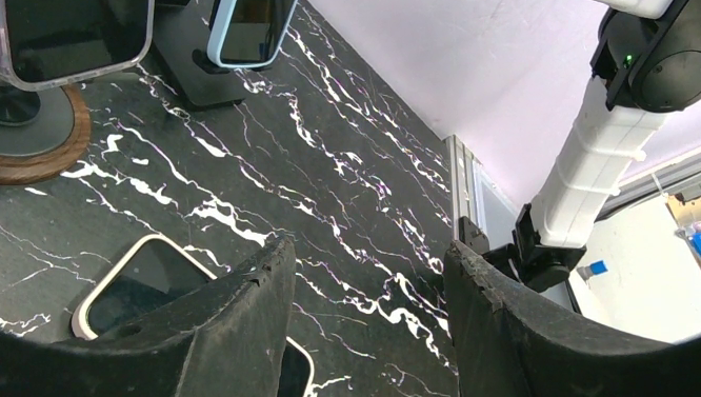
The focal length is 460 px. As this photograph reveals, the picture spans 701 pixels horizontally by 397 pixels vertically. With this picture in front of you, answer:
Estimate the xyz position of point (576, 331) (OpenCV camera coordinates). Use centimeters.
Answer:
(3.7, 2.2, 7.2)

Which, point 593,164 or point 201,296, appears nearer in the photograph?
point 201,296

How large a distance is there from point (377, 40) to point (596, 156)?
15.04 inches

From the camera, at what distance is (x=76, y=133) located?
0.285 metres

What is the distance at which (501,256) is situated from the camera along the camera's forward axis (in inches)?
22.82

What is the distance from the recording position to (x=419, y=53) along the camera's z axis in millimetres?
690

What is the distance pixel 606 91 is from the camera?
0.381m

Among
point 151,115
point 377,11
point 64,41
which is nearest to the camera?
point 64,41

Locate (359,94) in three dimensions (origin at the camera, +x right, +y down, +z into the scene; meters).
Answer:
(0.013, -0.140, 0.612)

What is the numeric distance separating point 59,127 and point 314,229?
21.3 centimetres

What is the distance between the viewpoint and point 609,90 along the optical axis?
369 millimetres

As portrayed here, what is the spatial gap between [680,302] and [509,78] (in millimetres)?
2049

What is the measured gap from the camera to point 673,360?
3.9cm

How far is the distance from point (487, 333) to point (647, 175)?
874 mm

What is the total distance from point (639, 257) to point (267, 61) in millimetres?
2414

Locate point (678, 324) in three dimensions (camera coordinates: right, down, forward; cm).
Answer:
(152.5, 58.8, 202.0)

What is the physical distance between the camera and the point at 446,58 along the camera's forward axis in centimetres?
69.4

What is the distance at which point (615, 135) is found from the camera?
0.395m

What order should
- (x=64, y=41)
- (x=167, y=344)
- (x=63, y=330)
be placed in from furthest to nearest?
(x=63, y=330), (x=64, y=41), (x=167, y=344)

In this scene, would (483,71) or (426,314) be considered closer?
(426,314)

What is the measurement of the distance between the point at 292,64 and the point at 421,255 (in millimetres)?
268

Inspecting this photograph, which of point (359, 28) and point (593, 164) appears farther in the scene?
point (359, 28)

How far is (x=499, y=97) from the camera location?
73.6cm
